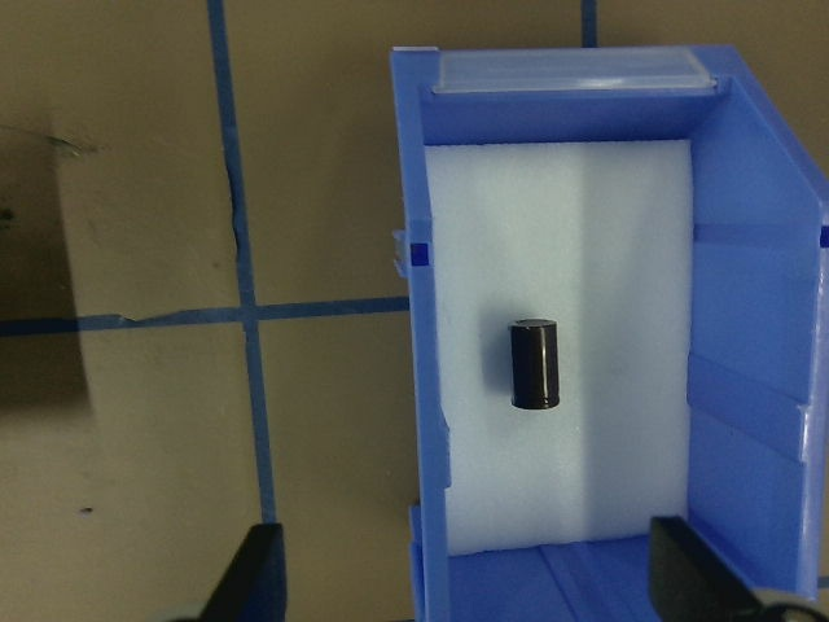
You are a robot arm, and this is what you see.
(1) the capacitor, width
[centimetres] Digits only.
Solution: 2.8
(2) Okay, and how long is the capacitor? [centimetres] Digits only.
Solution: 5.7
